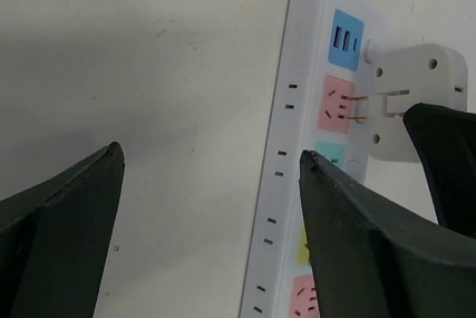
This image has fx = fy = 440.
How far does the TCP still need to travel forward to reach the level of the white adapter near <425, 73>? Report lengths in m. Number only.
0.081
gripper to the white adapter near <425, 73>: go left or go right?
right
